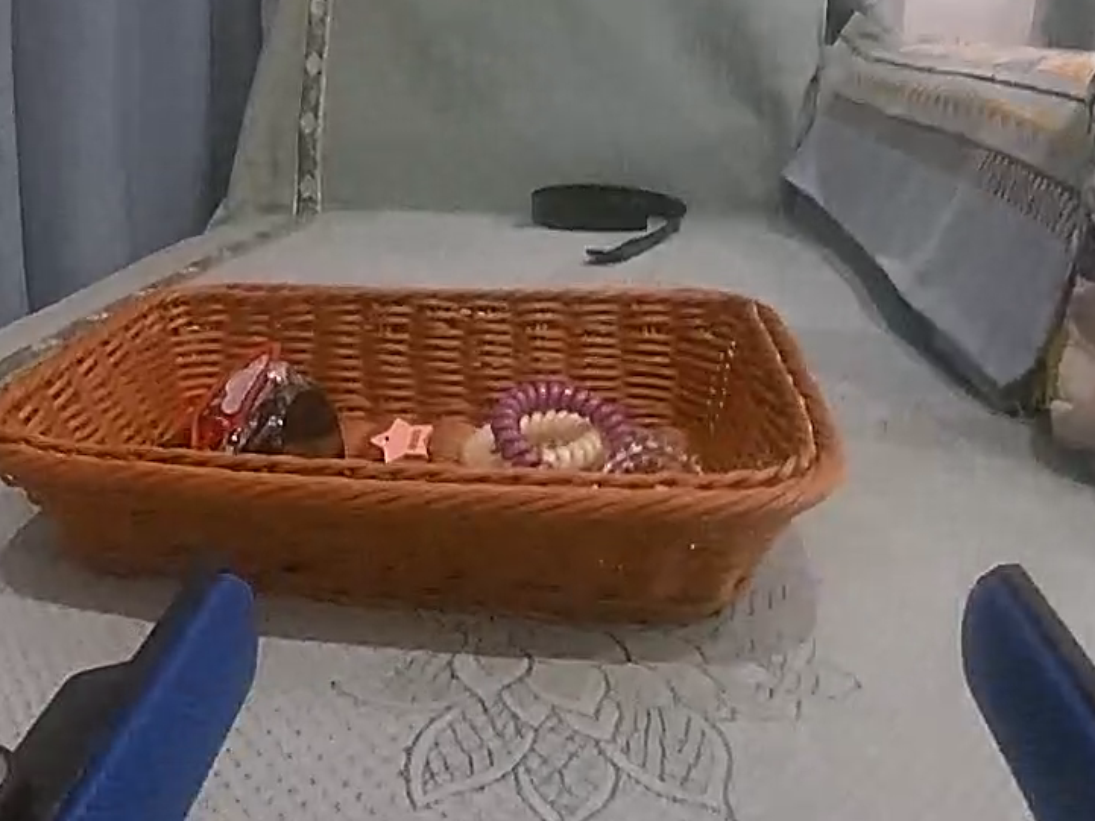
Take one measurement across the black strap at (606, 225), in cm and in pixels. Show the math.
Physical size ≈ 17.1 cm
Opposite edges: (536, 225), (679, 225)
Apparent size = 679 − 536 = 143 px
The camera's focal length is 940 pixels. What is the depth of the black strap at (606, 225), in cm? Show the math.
Distance from the camera = focal length × physical size ÷ apparent size = 940 × 17.1 ÷ 143 = 112.4 cm
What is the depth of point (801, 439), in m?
0.274
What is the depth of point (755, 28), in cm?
118.6
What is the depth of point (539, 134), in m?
1.188
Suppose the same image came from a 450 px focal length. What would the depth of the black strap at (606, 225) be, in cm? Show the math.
Distance from the camera = focal length × physical size ÷ apparent size = 450 × 17.1 ÷ 143 = 53.8 cm
